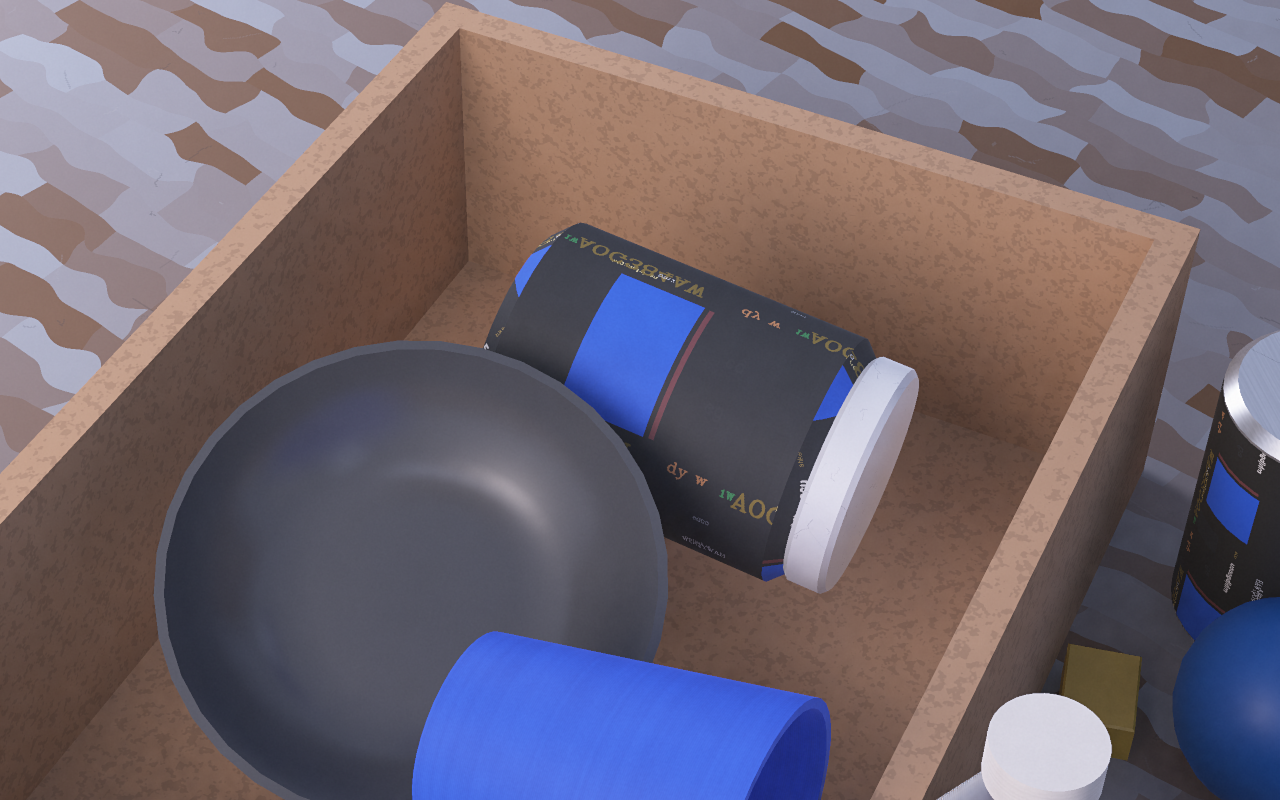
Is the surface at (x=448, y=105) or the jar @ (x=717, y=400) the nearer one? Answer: jar @ (x=717, y=400)
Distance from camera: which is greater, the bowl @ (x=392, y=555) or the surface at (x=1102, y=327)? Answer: surface at (x=1102, y=327)
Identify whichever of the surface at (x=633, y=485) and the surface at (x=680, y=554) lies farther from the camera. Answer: surface at (x=680, y=554)
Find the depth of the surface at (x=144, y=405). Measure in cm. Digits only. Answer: 78.7
